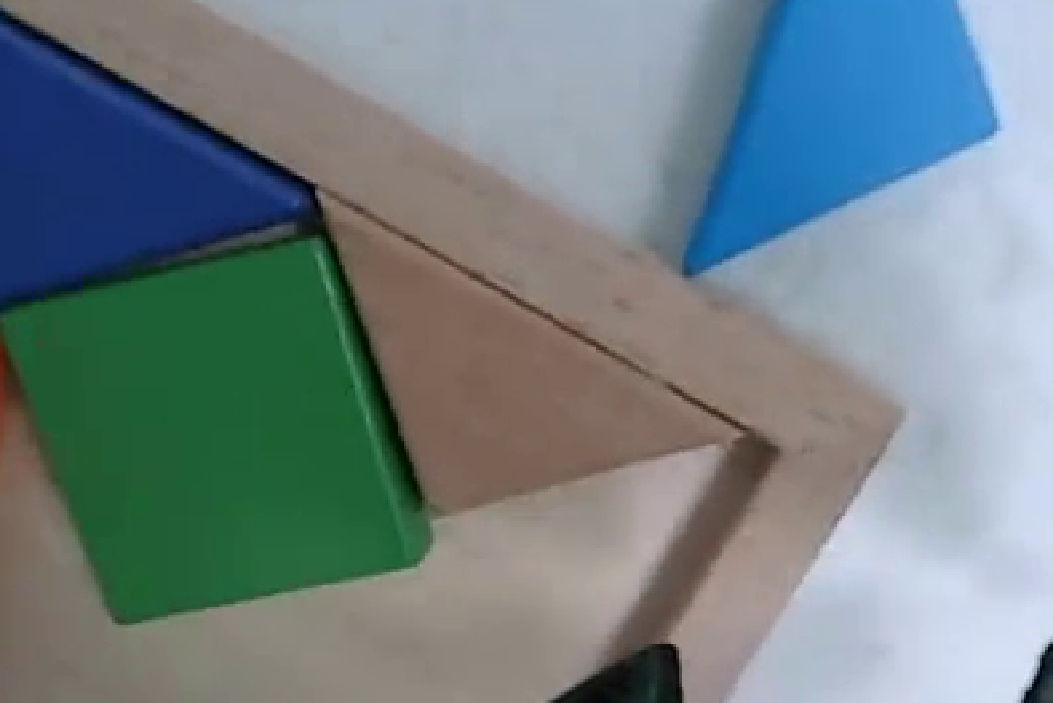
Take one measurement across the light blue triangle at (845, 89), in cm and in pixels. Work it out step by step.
Actual size ≈ 2.4 cm
Endpoints: (757, 58), (984, 138)
Size in the image = √((984 − 757)² + (138 − 58)²) = 241 px
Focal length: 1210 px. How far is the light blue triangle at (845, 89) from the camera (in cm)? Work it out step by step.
Depth = focal length × actual size ÷ size in the image = 1210 × 2.4 ÷ 241 = 12.0 cm
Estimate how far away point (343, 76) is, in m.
0.131
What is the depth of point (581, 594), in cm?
14.3
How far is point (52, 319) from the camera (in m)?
0.126
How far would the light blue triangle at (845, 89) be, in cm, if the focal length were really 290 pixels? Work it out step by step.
Depth = focal length × actual size ÷ size in the image = 290 × 2.4 ÷ 241 = 2.9 cm
